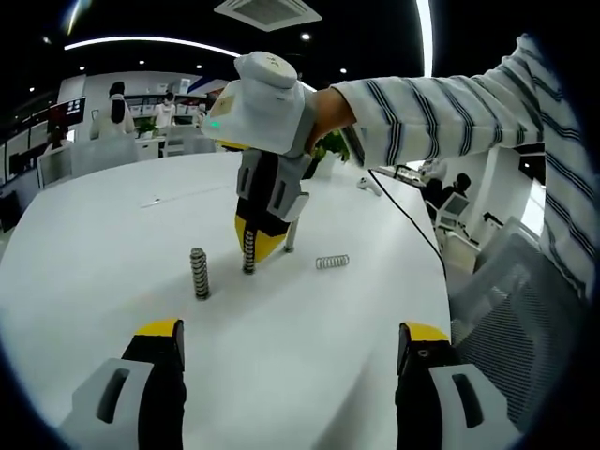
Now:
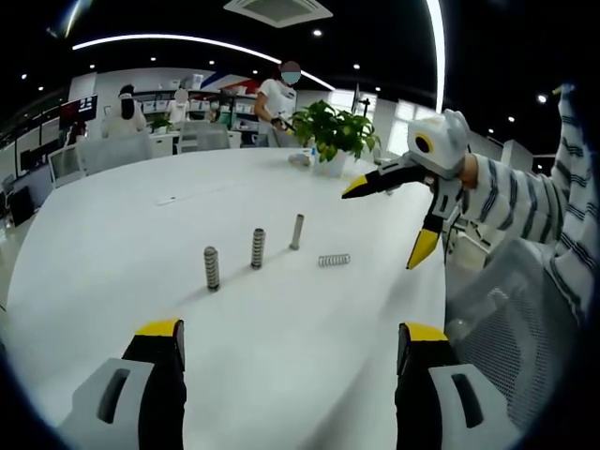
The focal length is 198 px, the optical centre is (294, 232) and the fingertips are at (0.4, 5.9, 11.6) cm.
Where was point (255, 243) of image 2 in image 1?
[247, 246]
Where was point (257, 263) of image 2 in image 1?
[250, 267]
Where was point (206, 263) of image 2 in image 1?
[193, 268]
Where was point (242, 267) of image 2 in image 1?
[233, 272]
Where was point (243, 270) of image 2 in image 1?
[235, 275]
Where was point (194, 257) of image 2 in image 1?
[180, 261]
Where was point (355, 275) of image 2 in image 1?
[354, 276]
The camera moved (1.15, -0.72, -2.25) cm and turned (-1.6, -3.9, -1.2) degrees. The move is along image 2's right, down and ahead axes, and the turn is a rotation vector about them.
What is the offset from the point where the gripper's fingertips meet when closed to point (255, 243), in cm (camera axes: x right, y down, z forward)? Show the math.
In image 1: (247, 246)
Lens distortion: small
Corrected for the turn = (247, 246) rotated by (1.6, 3.9, 1.2) degrees = (261, 239)
Shift in x = 261 - 255 = 6 px, too small to triangulate
Depth: about 24.4 cm
Right of the camera = (x - centre x) * depth / focal length = (255 - 294) * 24.4 / 198 = -4.8 cm
Down from the camera = (y - centre y) * depth / focal length = (243 - 232) * 24.4 / 198 = 1.4 cm
From the fingertips = (right, down, depth) - fingertips = (-4.8, 1.4, 24.4) - (0.4, 5.9, 11.6) = (-5.2, -4.5, 12.8) cm
Is that point where the fingertips would close? no
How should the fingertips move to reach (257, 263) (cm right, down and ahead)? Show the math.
In image 1: (250, 267)
Lens distortion: small
Corrected for the turn = (250, 267) rotated by (1.6, 3.9, 1.2) degrees = (263, 260)
Shift in x = 263 - 257 = 6 px, too small to triangulate
Depth: about 26.0 cm
Right of the camera: about -5.0 cm
Down from the camera: about 4.2 cm
From the fingertips = (right, down, depth) - fingertips = (-5.0, 4.2, 26.0) - (0.4, 5.9, 11.6) = (-5.4, -1.7, 14.4) cm
Is that point where the fingertips would close? no
